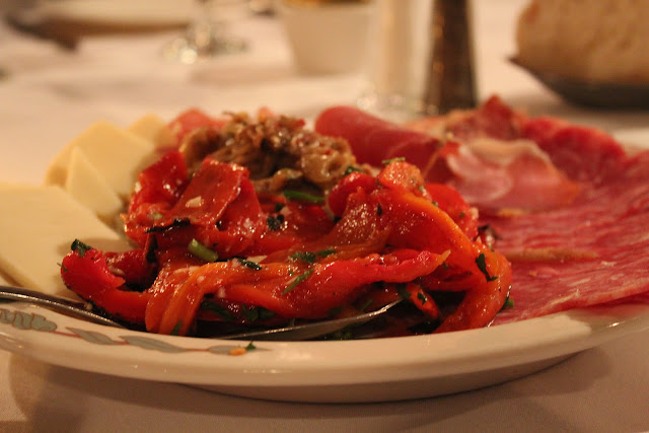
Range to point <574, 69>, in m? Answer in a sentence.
The range from the camera to point <574, 69> is 0.575 m.
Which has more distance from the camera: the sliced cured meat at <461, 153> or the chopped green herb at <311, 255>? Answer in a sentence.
Seen from the camera, of the chopped green herb at <311, 255> and the sliced cured meat at <461, 153> the further one is the sliced cured meat.
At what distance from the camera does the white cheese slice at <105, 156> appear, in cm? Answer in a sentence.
Measured from the camera, the white cheese slice at <105, 156> is 40.8 cm away.
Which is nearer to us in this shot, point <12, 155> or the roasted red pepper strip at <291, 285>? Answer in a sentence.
Of the roasted red pepper strip at <291, 285> and point <12, 155>, the one nearer the lens is the roasted red pepper strip at <291, 285>.
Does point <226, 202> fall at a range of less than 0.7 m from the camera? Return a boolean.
true
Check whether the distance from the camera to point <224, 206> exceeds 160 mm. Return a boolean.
true
